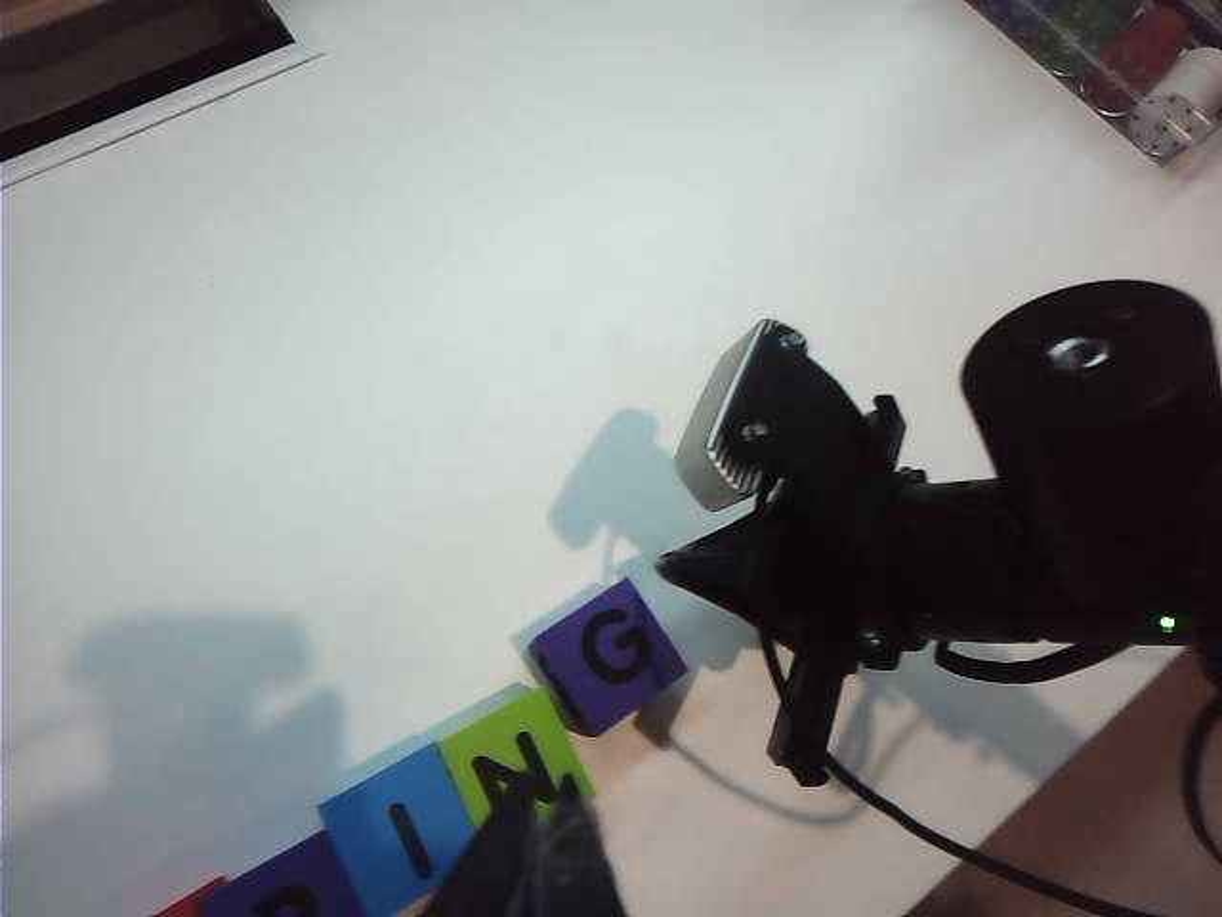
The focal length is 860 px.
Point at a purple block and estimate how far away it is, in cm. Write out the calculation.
Pixel: (608, 658)
Opposite edges: (556, 692), (658, 625)
Apparent size = √((658 − 556)² + (692 − 625)²) = 122 px
Real size ≈ 5.3 cm
Depth = focal length × real size ÷ apparent size = 860 × 5.3 ÷ 122 = 37.4 cm
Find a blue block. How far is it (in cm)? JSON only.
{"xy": [401, 826], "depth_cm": 34.7}
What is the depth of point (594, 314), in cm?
48.1
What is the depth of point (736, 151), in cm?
52.8
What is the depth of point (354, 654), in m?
0.410
